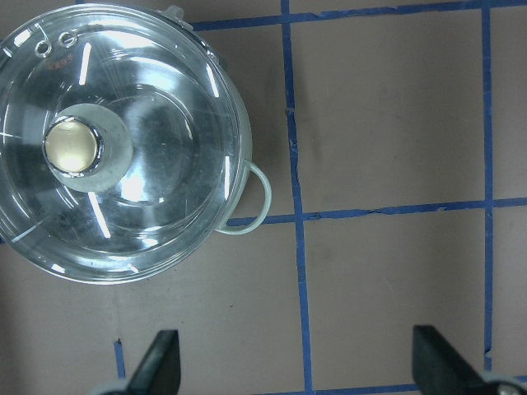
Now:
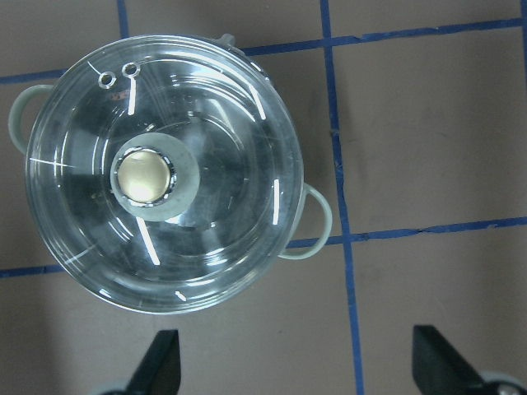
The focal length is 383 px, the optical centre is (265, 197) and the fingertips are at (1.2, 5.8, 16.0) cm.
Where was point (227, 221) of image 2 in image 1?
[176, 197]
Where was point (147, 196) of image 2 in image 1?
[75, 166]
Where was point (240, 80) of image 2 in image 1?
[182, 53]
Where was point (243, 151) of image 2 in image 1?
[189, 127]
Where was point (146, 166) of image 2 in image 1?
[73, 136]
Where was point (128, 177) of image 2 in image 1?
[55, 147]
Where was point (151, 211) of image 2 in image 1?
[83, 182]
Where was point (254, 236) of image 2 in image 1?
[199, 211]
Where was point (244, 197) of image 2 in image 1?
[189, 173]
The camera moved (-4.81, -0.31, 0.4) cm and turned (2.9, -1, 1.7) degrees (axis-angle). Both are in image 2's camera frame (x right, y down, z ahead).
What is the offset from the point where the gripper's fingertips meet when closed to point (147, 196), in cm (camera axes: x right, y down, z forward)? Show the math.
Match in image 1: (75, 166)
Lens distortion: small
Without the rotation = (75, 166) rotated by (-2.9, 1, -1.7) degrees = (83, 191)
Disparity in x = 83 − 147 = -64 px
Pixels from centre = 83 − 265 = -182 px
Depth = (focal length × move right − pixels from centre × move ahead) / disparity = (383 × (-4.81) − (-182) × 0.4) / (-64) = (-1842.23 − (-72.8)) / (-64) = -1769.43 / (-64) = 27.6 cm
Right of the camera = (x − centre x) × depth / focal length = (147 − 265) × 27.6 / 383 = -8.5 cm
Down from the camera = (y − centre y) × depth / focal length = (196 − 197) × 27.6 / 383 = -0.1 cm
Offset = (right, down, depth) − fingertips = (-8.5, -0.1, 27.6) − (1.2, 5.8, 16.0) = (-9.7, -5.9, 11.6) cm
If I closed now, would that point be between the fingertips? no
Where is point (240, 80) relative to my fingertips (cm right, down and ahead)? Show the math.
Match in image 1: (182, 53)
Lens distortion: small
Without the rotation = (182, 53) rotated by (-2.9, 1, -1.7) degrees = (186, 78)
Disparity in x = 186 − 240 = -54 px
Pixels from centre = 186 − 265 = -79 px
Depth = (focal length × move right − pixels from centre × move ahead) / disparity = (383 × (-4.81) − (-79) × 0.4) / (-54) = (-1842.23 − (-31.6)) / (-54) = -1810.63 / (-54) = 33.5 cm
Right of the camera = (x − centre x) × depth / focal length = (240 − 265) × 33.5 / 383 = -2.2 cm
Down from the camera = (y − centre y) × depth / focal length = (80 − 197) × 33.5 / 383 = -10.2 cm
Offset = (right, down, depth) − fingertips = (-2.2, -10.2, 33.5) − (1.2, 5.8, 16.0) = (-3.4, -16.0, 17.5) cm
If I closed now, would that point be between the fingertips? no
